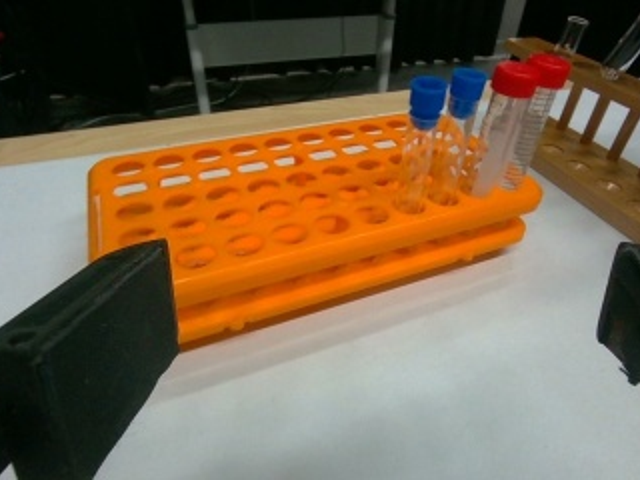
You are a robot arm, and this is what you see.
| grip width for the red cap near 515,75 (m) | 0.019 |
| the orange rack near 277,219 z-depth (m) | 0.221 |
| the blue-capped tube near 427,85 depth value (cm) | 19.4 |
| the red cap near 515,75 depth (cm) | 19.7 |
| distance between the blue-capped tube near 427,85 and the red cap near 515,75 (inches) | 1.6 |
